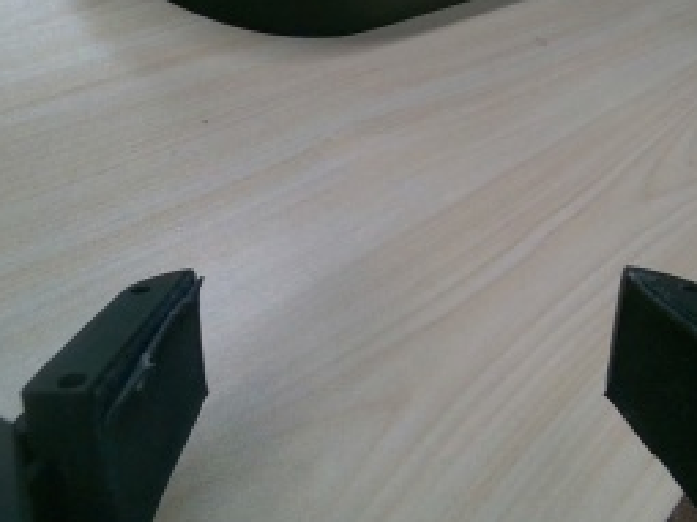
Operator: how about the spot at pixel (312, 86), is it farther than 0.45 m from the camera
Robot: no
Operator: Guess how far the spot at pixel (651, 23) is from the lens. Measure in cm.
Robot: It's about 30.1 cm away.
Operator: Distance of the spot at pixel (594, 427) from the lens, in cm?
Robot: 16.5 cm from the camera.
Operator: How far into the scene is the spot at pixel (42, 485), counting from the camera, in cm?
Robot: Roughly 6.4 cm from the viewpoint.
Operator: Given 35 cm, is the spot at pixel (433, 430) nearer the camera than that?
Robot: yes
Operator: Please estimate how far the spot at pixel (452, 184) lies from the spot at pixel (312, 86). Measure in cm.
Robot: Close to 5.6 cm.
